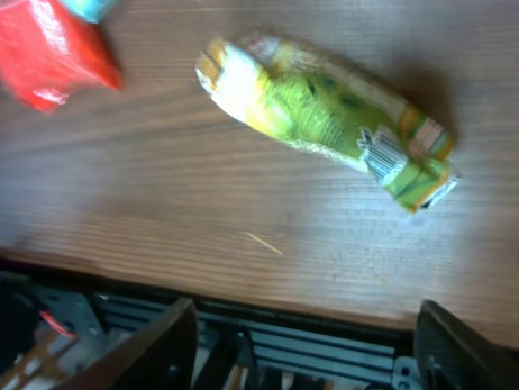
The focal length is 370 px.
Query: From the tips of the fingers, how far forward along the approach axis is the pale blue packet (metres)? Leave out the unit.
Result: 0.165
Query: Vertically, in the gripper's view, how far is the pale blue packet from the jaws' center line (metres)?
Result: up 0.082
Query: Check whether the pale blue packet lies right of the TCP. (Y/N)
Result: N
